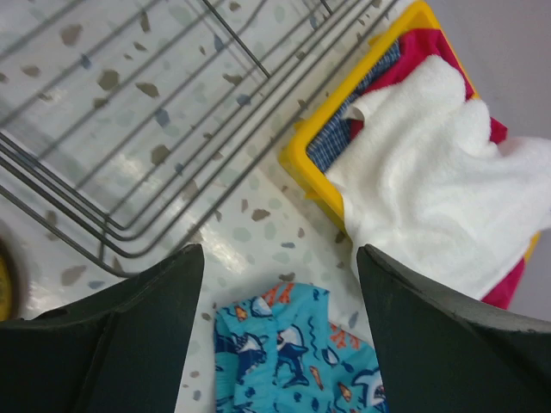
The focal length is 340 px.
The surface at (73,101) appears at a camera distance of 26.4 centimetres.
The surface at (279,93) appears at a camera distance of 35.2 centimetres.
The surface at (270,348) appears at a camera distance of 29.8 centimetres.
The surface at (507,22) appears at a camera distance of 43.9 centimetres.
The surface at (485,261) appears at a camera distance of 33.7 centimetres.
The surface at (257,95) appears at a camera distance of 34.0 centimetres.
